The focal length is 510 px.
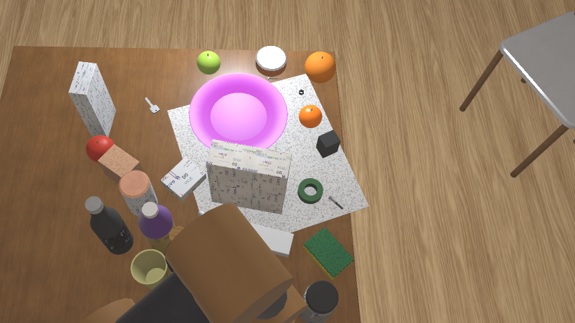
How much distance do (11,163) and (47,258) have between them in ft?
0.879

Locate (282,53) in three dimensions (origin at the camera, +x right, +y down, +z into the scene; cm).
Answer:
(-1.3, -29.6, 140.7)

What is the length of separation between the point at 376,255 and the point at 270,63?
1.010 meters

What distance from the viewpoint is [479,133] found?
2.358 m

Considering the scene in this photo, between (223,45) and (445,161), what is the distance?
116.8 centimetres

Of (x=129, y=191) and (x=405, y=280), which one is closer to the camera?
(x=129, y=191)

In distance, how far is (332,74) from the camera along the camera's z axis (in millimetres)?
1371

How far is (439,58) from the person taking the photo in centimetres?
253.9

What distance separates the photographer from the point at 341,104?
2377 mm

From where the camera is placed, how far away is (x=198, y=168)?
1.237 metres

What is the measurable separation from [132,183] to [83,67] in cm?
28.4

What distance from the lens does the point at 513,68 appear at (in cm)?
254.4

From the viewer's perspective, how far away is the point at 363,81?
2.443m

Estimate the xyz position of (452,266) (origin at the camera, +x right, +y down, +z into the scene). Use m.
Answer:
(0.662, 0.420, 2.061)

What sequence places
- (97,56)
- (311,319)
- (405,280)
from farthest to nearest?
(405,280), (97,56), (311,319)

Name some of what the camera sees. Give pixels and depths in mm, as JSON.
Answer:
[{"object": "box", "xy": [92, 99], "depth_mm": 1154}, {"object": "block", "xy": [327, 143], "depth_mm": 1260}, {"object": "sponge", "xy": [328, 253], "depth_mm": 1167}]

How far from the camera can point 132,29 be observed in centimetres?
248.6

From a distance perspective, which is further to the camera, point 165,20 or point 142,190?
point 165,20
